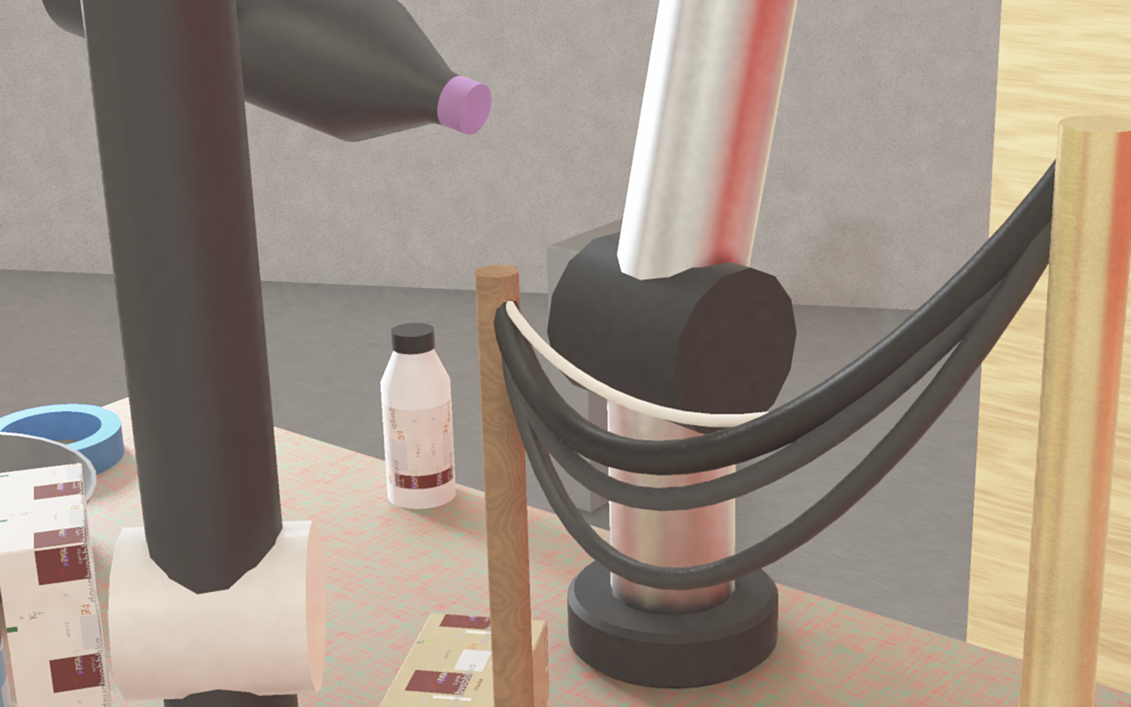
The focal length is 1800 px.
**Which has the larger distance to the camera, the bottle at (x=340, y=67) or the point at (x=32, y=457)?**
The point at (x=32, y=457)

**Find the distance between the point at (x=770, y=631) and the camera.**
Roughly 1045 mm

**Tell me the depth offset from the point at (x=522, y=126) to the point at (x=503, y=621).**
Roughly -3839 mm

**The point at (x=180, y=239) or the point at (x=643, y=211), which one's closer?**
The point at (x=180, y=239)

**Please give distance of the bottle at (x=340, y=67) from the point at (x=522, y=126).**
Roughly 3595 mm

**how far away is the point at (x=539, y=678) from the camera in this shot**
Roughly 941 mm

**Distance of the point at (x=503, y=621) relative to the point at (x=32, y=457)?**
Roughly 642 mm

